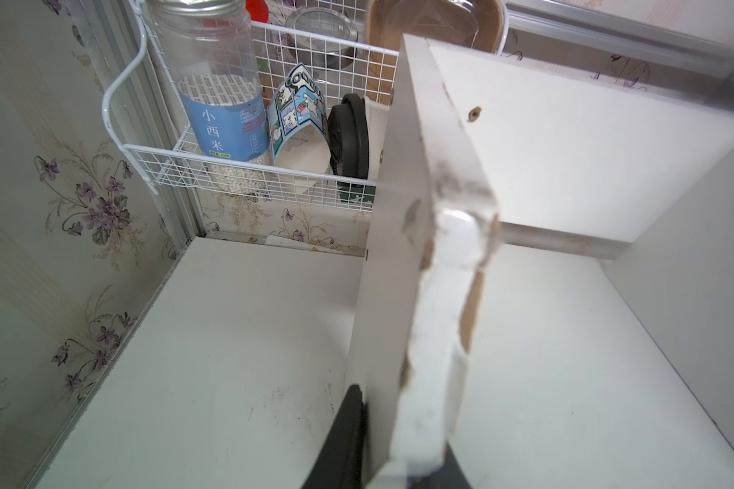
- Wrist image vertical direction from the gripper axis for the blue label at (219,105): Up
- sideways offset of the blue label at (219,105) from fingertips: 13 cm left
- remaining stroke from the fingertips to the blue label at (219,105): 17 cm
